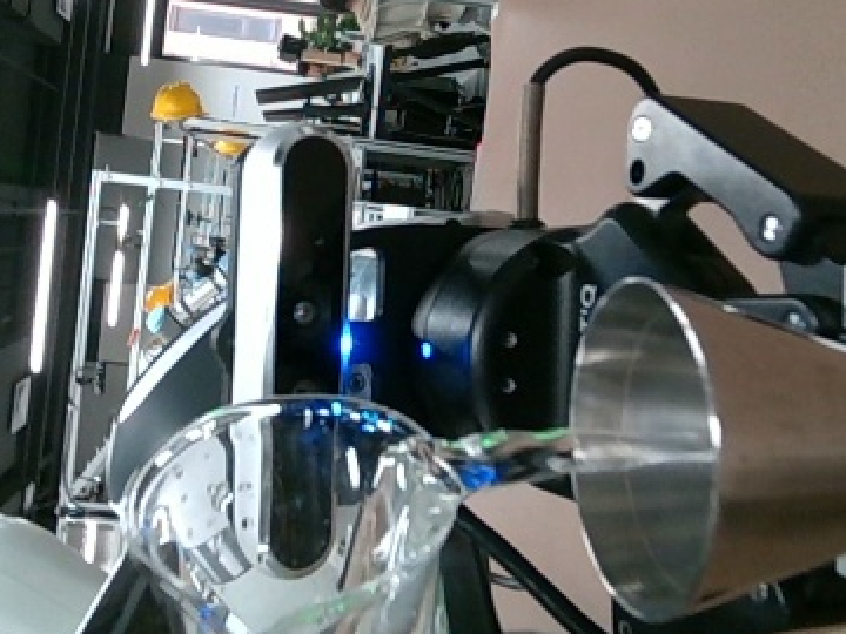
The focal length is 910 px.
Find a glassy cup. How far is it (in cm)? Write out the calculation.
Position in the image: (290, 522)
Opposite edges: (170, 602), (440, 602)
Size in the image = 440 − 170 = 270 px
Actual size ≈ 4.2 cm
Distance = focal length × actual size / size in the image = 910 × 4.2 / 270 = 14.2 cm
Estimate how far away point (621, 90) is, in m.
0.834
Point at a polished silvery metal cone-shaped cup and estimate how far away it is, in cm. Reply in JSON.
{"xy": [748, 447], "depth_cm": 11.1}
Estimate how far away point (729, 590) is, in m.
0.118
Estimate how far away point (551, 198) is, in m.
1.030
